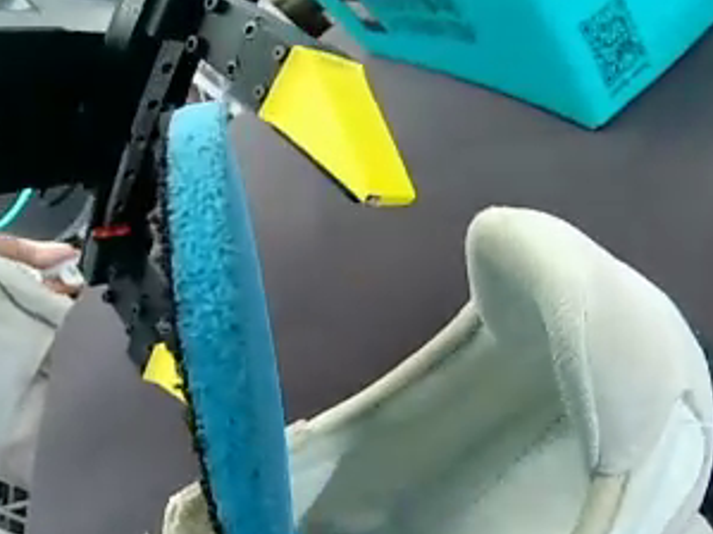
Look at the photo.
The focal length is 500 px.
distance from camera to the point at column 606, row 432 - 78 millimetres
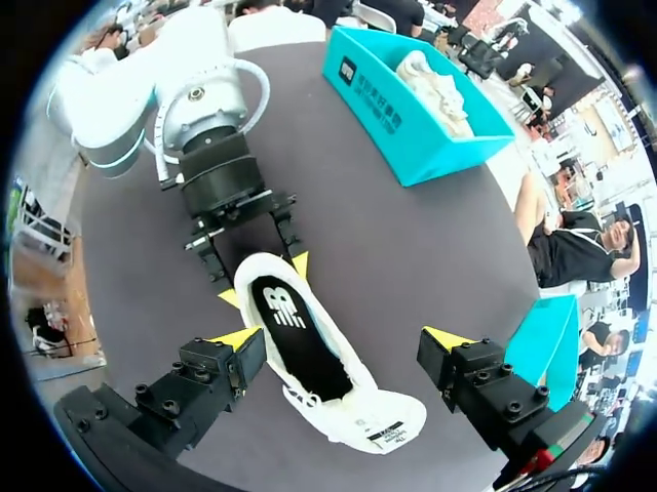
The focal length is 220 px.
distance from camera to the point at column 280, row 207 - 213 millimetres
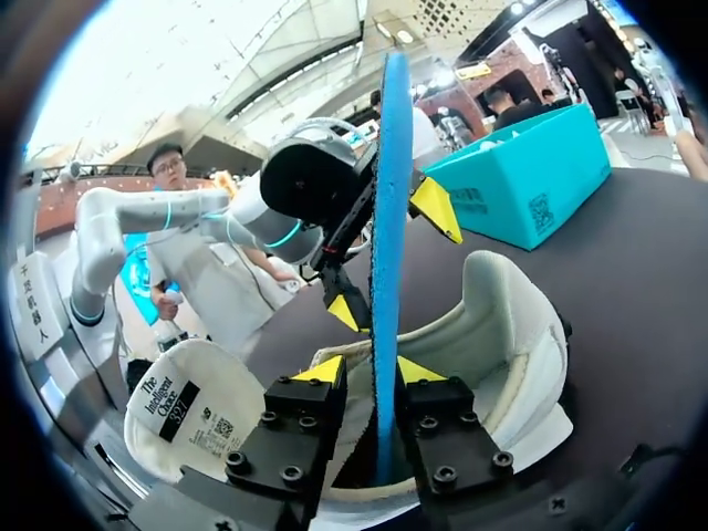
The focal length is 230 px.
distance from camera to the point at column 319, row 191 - 193 millimetres
